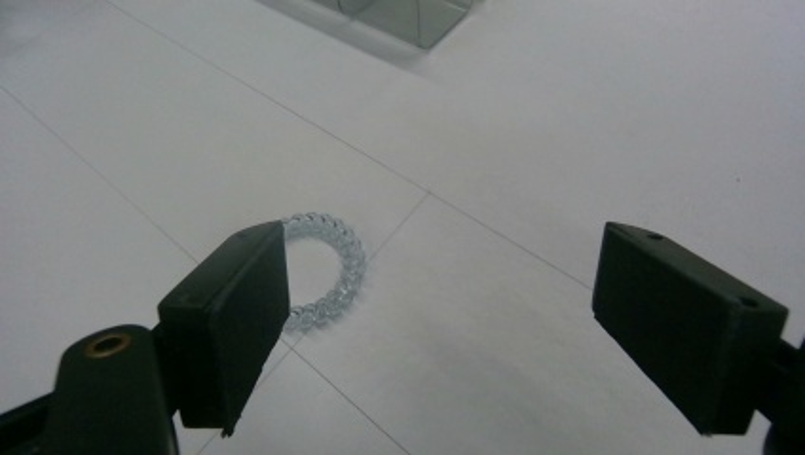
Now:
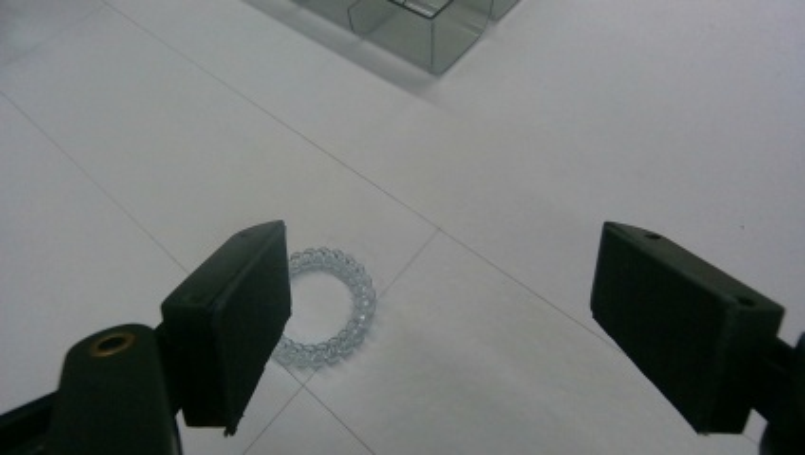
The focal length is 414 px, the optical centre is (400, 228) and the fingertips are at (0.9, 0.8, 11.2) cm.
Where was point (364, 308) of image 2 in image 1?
[353, 270]
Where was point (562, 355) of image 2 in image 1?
[558, 310]
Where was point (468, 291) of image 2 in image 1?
[459, 251]
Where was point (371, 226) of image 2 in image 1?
[360, 192]
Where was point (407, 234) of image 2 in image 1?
[397, 198]
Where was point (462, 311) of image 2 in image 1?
[453, 271]
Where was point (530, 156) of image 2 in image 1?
[519, 121]
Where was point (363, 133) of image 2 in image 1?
[353, 106]
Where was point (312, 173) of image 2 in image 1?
[303, 146]
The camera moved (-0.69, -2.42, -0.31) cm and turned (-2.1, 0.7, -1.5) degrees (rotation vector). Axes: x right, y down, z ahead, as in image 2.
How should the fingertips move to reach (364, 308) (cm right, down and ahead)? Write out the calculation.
In image 1: (353, 270)
Lens distortion: small
Corrected for the turn = (353, 270) rotated by (2.1, -0.7, 1.5) degrees = (347, 253)
Disparity in y = 253 - 308 = -55 px
Pixels from centre = 253 - 228 = 25 px
Depth = (focal length * move down - pixels from centre * move ahead) / disparity = (414 * (-2.42) - 25 * (-0.31)) / (-55) = (-1001.88 - (-7.75)) / (-55) = -994.13 / (-55) = 18.1 cm
Right of the camera = (x - centre x) * depth / focal length = (364 - 400) * 18.1 / 414 = -1.6 cm
Down from the camera = (y - centre y) * depth / focal length = (308 - 228) * 18.1 / 414 = 3.5 cm
Offset = (right, down, depth) - fingertips = (-1.6, 3.5, 18.1) - (0.9, 0.8, 11.2) = (-2.5, 2.7, 6.9) cm
Would the fingertips close on that exact spot? no
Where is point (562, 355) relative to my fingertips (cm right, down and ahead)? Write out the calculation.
In image 1: (558, 310)
Lens distortion: small
Corrected for the turn = (558, 310) rotated by (2.1, -0.7, 1.5) degrees = (549, 298)
Disparity in y = 298 - 355 = -57 px
Pixels from centre = 298 - 228 = 70 px
Depth = (focal length * move down - pixels from centre * move ahead) / disparity = (414 * (-2.42) - 70 * (-0.31)) / (-57) = (-1001.88 - (-21.7)) / (-57) = -980.18 / (-57) = 17.2 cm
Right of the camera = (x - centre x) * depth / focal length = (562 - 400) * 17.2 / 414 = 6.7 cm
Down from the camera = (y - centre y) * depth / focal length = (355 - 228) * 17.2 / 414 = 5.3 cm
Offset = (right, down, depth) - fingertips = (6.7, 5.3, 17.2) - (0.9, 0.8, 11.2) = (5.8, 4.5, 6.0) cm
Would the fingertips close on that exact spot? no
